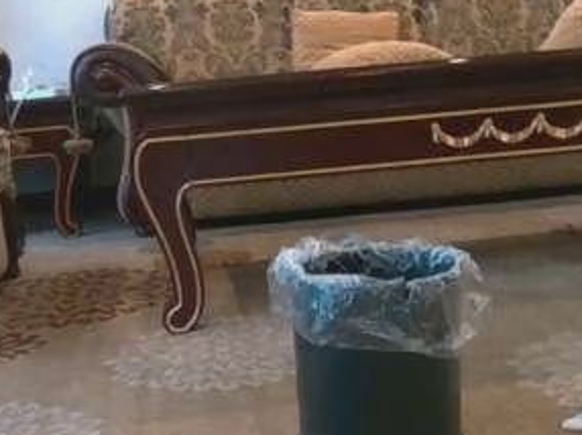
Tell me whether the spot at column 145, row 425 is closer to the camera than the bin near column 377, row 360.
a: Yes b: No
b
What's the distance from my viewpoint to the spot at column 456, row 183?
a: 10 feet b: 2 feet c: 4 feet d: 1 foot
a
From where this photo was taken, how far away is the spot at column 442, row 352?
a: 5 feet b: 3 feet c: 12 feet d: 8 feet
b
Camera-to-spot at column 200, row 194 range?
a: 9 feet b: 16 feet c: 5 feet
a
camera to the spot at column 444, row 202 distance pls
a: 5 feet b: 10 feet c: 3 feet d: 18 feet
b
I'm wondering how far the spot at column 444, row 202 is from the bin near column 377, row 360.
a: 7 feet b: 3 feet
a
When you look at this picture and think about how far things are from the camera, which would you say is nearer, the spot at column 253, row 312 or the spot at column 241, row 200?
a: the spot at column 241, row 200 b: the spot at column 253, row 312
b
